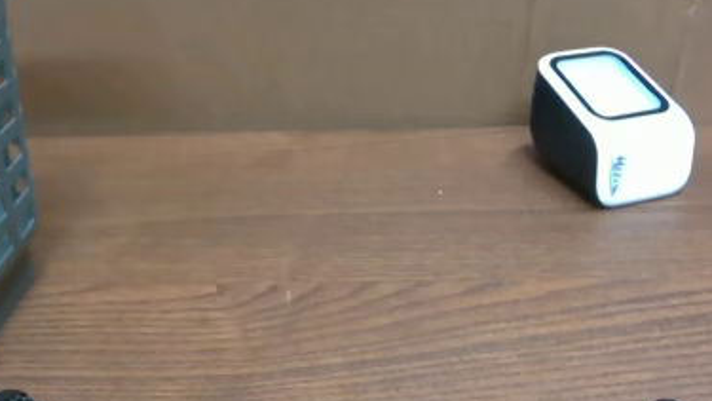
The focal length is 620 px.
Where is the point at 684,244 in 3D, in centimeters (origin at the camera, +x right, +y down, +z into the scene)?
(23.0, 3.1, 43.6)

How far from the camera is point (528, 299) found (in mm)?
387

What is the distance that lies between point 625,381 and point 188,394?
23.1cm

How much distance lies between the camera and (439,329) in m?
0.365

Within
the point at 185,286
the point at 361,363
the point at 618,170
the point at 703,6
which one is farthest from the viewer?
the point at 703,6

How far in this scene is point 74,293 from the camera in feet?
1.308

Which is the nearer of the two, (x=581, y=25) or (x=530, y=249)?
(x=530, y=249)

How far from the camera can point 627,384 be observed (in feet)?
1.065

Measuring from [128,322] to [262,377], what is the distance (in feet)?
0.329

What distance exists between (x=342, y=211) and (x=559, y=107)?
0.623 feet

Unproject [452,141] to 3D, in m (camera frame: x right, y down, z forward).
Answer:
(0.092, -0.056, 0.595)

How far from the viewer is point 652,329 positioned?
361 mm

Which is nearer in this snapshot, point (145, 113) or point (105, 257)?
point (105, 257)

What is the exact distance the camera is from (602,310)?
37.6 centimetres

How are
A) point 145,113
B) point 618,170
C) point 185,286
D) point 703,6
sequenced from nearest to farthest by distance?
point 185,286
point 618,170
point 703,6
point 145,113

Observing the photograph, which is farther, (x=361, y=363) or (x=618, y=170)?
(x=618, y=170)

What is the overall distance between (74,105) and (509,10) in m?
0.446

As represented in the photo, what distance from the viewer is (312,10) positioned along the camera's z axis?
1.911 ft

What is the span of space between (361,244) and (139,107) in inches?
12.73

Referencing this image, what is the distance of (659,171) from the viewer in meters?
0.479

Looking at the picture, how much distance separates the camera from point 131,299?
15.43 inches

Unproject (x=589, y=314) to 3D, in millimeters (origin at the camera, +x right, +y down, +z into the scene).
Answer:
(140, 69, 373)

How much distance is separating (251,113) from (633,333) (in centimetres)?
42.0
